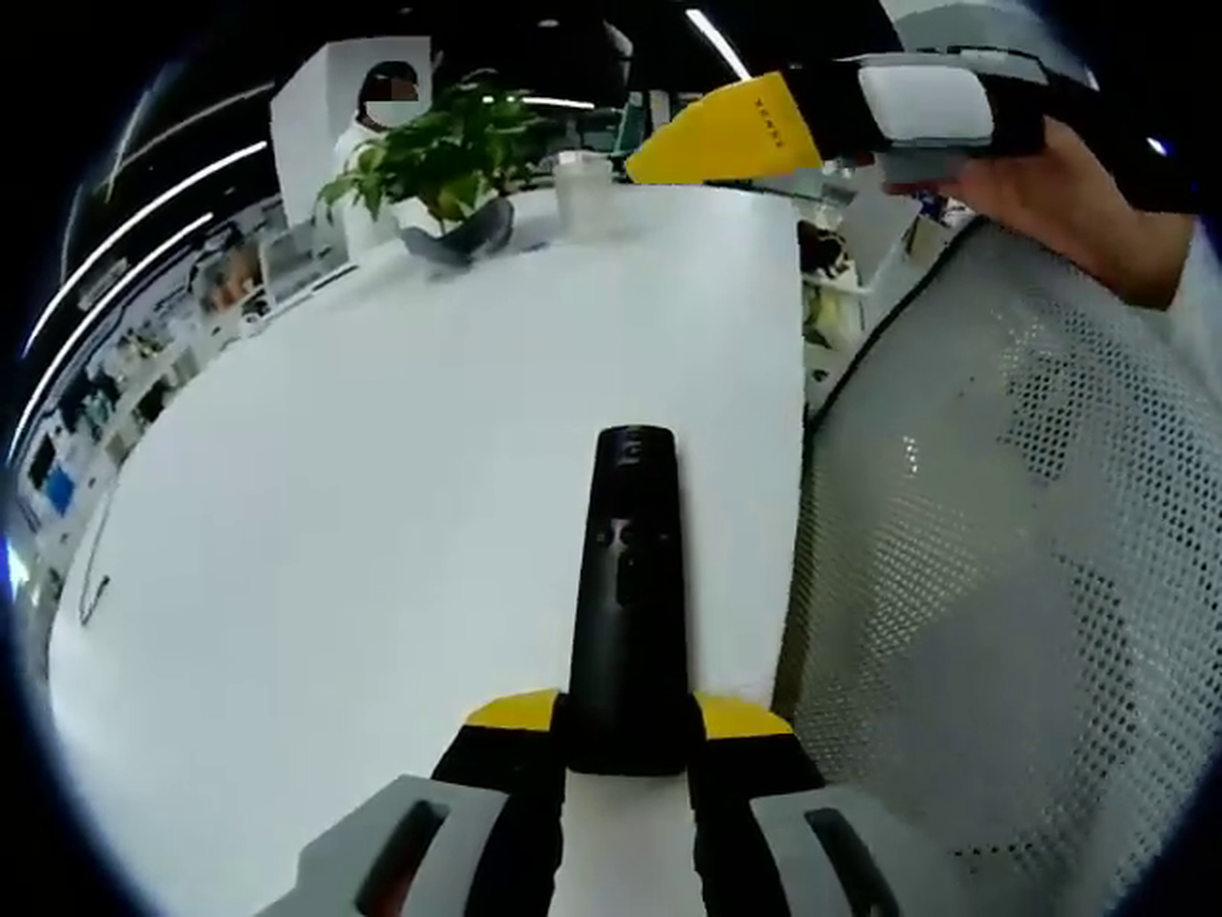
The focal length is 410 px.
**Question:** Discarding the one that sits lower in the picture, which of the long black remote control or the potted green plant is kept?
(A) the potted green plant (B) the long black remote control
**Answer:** (A)

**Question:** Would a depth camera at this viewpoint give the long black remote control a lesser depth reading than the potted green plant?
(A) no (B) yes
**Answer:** (B)

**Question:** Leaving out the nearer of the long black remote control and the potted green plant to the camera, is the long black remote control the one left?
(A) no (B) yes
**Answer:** (A)

